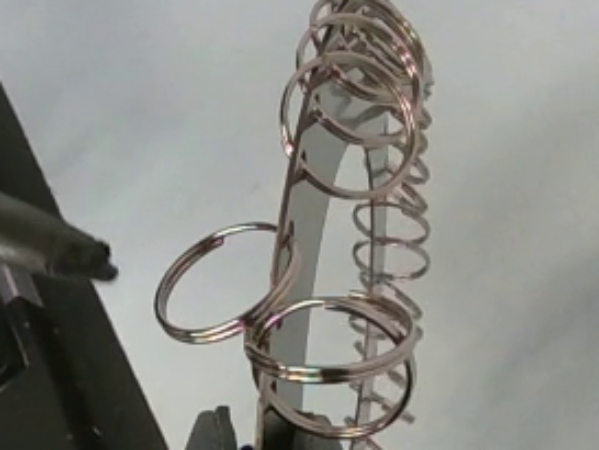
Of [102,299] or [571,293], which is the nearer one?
[571,293]

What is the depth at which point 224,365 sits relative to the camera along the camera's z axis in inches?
14.97

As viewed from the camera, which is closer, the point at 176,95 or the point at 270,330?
the point at 270,330

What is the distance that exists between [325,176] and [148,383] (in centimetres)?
27.1

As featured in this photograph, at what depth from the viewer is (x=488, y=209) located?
0.359 m

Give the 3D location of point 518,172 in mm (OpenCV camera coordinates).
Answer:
(90, -21, 361)

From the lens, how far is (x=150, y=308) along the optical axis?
41.3 centimetres

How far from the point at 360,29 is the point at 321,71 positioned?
0.016 m

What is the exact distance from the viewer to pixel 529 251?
1.124 ft

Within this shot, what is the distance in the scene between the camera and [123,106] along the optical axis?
48.3 centimetres

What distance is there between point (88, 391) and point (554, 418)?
8.85 inches

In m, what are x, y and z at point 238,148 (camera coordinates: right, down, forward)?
(-0.031, -0.037, 0.433)

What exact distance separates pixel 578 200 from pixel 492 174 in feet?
0.126

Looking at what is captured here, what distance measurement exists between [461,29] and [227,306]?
0.166 m

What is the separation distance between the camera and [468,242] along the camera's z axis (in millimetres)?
356

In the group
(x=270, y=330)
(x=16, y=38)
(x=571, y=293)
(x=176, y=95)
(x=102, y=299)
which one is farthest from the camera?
(x=16, y=38)

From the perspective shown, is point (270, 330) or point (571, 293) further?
point (571, 293)

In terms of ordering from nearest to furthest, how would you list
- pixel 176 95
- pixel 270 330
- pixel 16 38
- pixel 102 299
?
pixel 270 330 < pixel 102 299 < pixel 176 95 < pixel 16 38

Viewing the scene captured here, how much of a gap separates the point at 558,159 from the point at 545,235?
0.113 feet

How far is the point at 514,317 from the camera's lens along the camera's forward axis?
1.091 feet

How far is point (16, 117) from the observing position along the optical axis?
0.525 m

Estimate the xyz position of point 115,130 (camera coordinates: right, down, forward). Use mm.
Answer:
(-101, -51, 478)

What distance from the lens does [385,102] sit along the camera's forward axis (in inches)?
6.08
